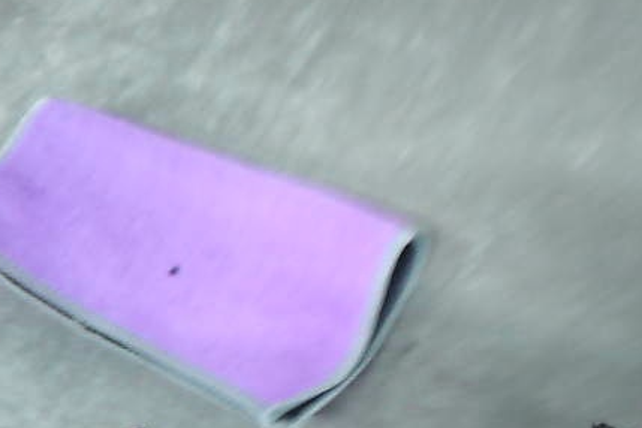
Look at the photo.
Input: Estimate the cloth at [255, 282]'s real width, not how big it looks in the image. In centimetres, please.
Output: around 10.5 centimetres
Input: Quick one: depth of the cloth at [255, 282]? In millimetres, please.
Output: around 315 millimetres
